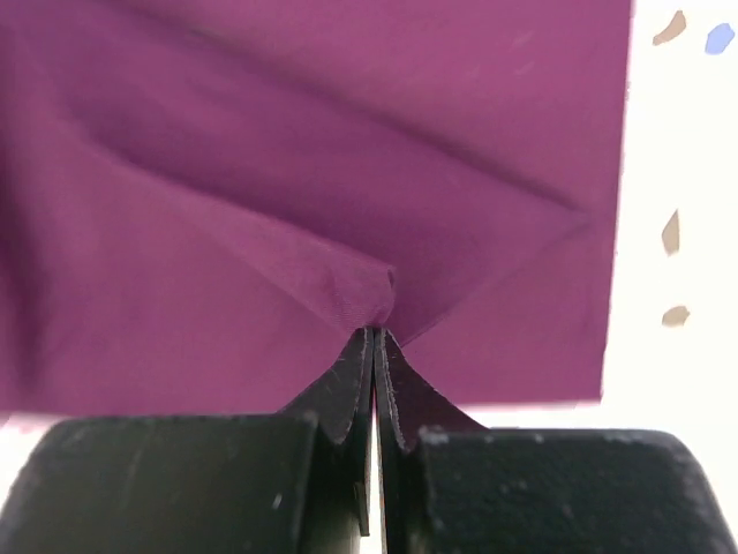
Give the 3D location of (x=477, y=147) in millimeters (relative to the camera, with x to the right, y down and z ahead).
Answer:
(49, -67, 222)

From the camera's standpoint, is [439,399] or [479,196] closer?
[439,399]

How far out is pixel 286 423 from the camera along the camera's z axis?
3.4cm

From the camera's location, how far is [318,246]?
234 mm

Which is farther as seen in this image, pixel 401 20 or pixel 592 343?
pixel 592 343

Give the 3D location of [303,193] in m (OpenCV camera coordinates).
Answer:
(-0.038, -0.046, 0.231)

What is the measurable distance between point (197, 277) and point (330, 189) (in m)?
0.090

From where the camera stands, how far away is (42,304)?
256 millimetres

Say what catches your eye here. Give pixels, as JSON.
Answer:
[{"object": "cloth", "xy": [369, 300]}]

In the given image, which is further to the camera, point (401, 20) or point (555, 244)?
point (555, 244)

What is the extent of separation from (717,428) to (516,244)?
0.534 feet

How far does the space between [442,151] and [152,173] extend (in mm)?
148

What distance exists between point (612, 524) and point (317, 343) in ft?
0.767

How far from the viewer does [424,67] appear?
0.704 feet

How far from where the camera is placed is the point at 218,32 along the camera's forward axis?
0.709 feet

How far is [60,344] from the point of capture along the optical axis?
0.263 meters

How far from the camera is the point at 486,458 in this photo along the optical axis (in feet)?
0.104

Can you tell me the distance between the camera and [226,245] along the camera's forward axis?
9.61 inches
